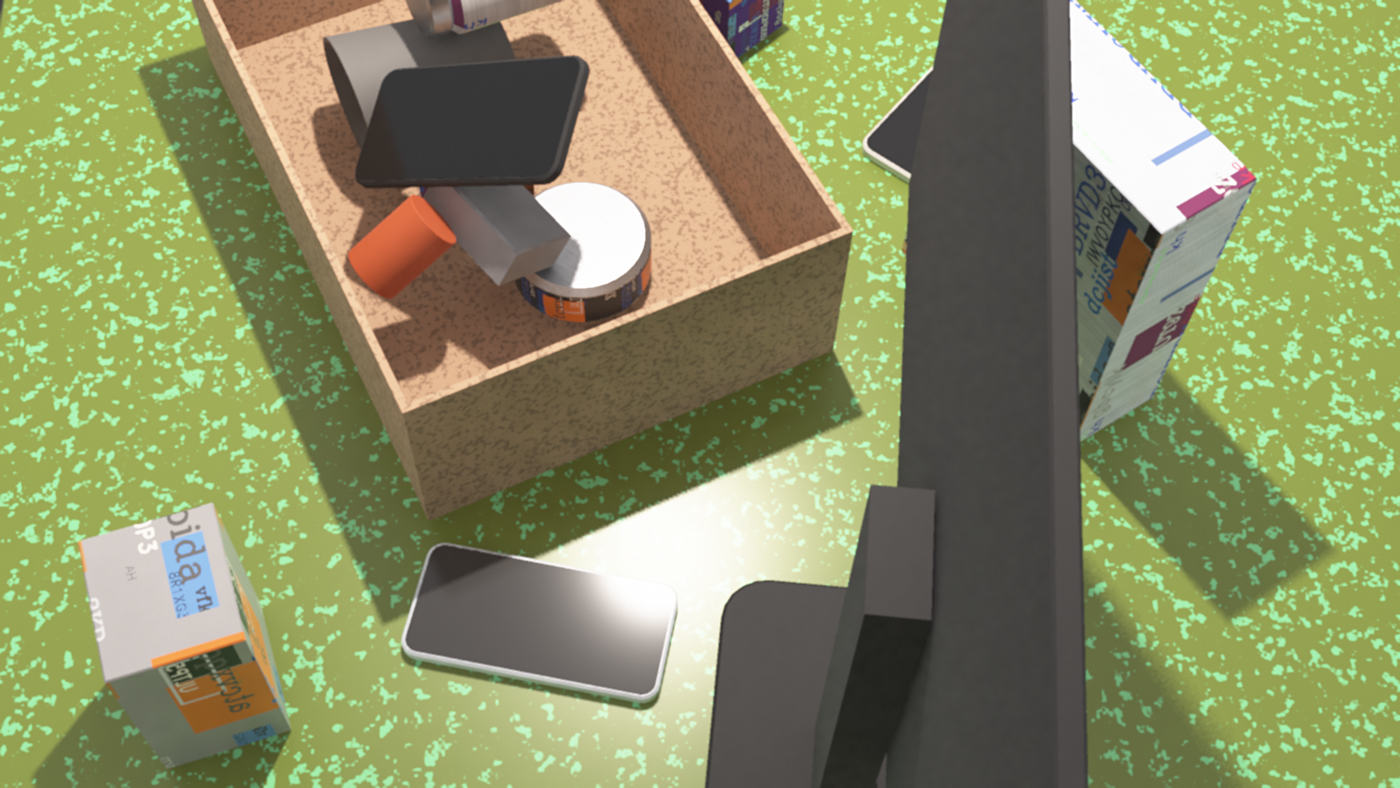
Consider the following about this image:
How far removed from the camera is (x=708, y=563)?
3.171 feet

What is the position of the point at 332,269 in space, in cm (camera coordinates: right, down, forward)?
(-19.5, -6.6, 92.2)

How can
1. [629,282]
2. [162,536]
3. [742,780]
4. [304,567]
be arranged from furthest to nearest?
[629,282] > [304,567] > [742,780] > [162,536]

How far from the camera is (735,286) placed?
92.7 centimetres

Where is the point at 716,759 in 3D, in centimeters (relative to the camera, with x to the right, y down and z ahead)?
(0.9, 18.9, 89.8)

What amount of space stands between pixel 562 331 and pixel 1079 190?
1.069 ft

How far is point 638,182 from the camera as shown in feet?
3.604

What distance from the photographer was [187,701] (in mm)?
841

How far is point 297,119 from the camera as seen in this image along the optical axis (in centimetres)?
111.8

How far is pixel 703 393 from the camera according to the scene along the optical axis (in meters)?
1.008

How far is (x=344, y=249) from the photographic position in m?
1.067

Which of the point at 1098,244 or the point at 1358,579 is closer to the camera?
the point at 1098,244

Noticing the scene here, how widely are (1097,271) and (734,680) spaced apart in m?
0.286

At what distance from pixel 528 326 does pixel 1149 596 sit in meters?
0.391

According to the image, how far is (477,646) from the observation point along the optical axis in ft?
3.049

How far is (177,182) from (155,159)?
0.081ft

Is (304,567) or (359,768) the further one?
(304,567)
